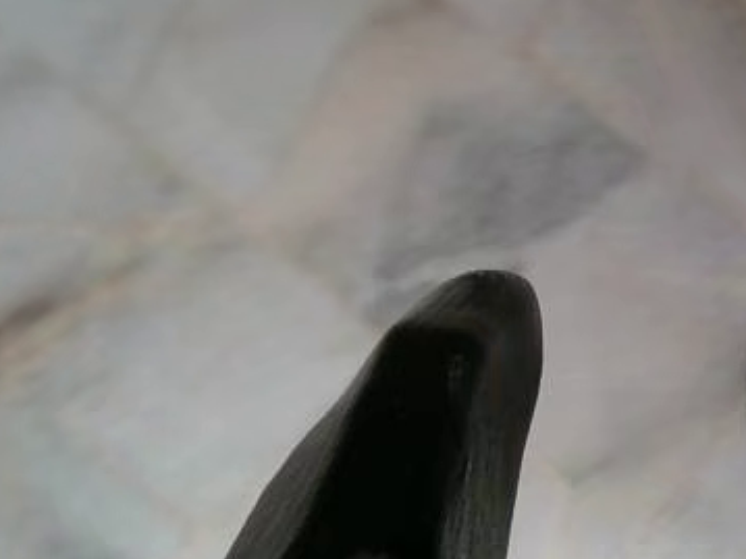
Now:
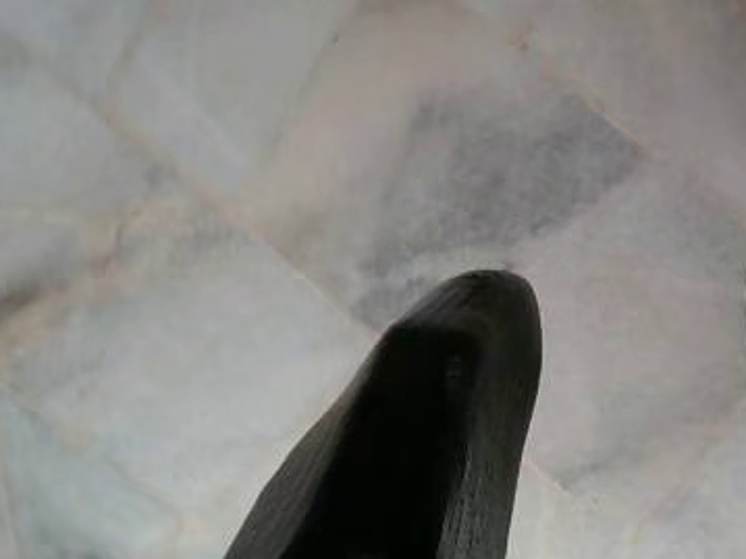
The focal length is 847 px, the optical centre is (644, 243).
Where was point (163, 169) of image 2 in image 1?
[177, 181]
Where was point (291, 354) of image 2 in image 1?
[301, 359]
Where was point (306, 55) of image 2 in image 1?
[316, 68]
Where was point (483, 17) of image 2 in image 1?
[487, 28]
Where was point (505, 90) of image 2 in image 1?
[510, 97]
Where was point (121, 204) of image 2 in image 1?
[136, 216]
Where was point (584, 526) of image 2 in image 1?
[592, 525]
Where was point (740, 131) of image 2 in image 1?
[737, 132]
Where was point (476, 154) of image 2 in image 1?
[482, 160]
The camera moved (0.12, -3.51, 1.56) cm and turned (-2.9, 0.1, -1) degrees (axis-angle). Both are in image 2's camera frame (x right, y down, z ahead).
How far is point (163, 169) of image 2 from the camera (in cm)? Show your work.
In image 1: (177, 181)
Lens distortion: small
Corrected for the turn = (177, 181) rotated by (2.9, -0.1, 1) degrees = (174, 129)
Disparity in y = 129 - 169 = -40 px
Pixels from centre = 129 - 243 = -114 px
Depth = (focal length * move down - pixels from centre * move ahead) / disparity = (847 * (-3.51) - (-114) * 1.56) / (-40) = (-2972.97 - (-177.84)) / (-40) = -2795.13 / (-40) = 69.9 cm
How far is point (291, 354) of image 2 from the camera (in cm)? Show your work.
In image 1: (301, 359)
Lens distortion: small
Corrected for the turn = (301, 359) rotated by (2.9, -0.1, 1) degrees = (300, 310)
Disparity in y = 310 - 354 = -44 px
Pixels from centre = 310 - 243 = 67 px
Depth = (focal length * move down - pixels from centre * move ahead) / disparity = (847 * (-3.51) - 67 * 1.56) / (-44) = (-2972.97 - 104.52) / (-44) = -3077.49 / (-44) = 69.9 cm
